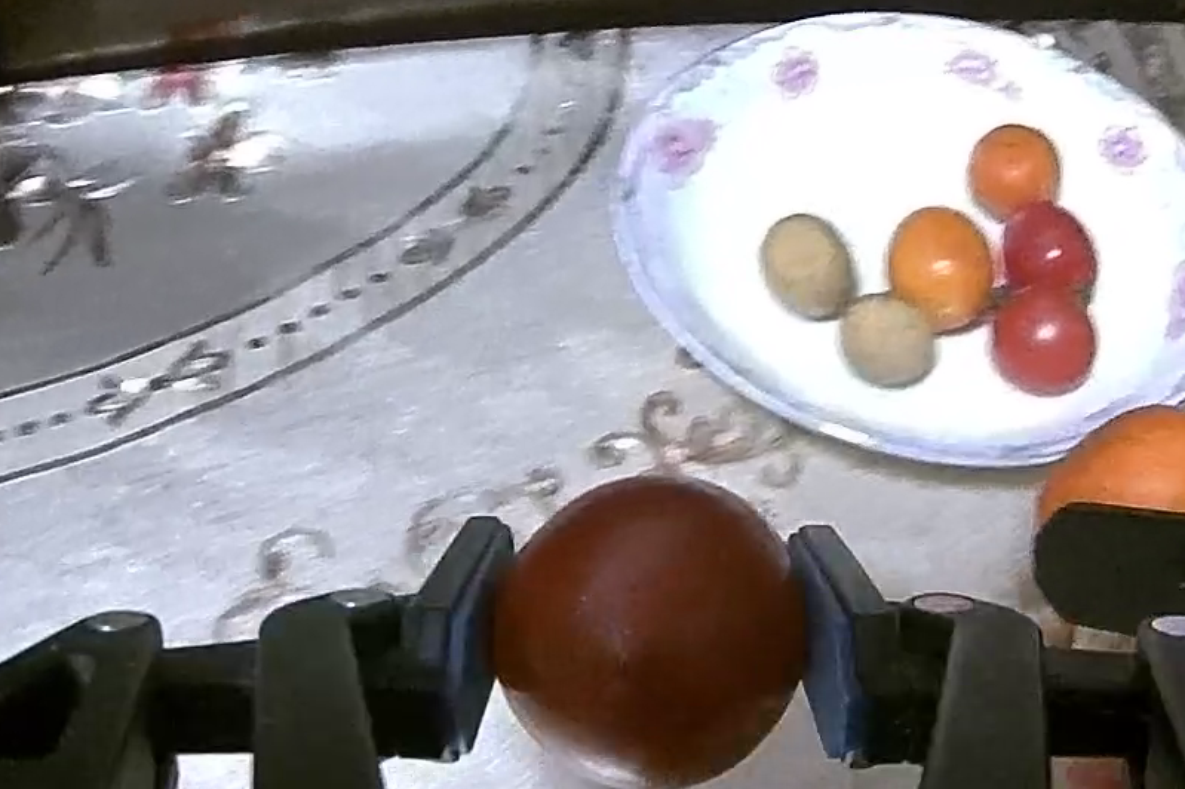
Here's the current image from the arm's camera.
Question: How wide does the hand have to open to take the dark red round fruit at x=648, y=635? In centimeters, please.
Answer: 3.7 centimeters.

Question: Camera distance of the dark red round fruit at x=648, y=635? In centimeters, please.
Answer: 11.7 centimeters.

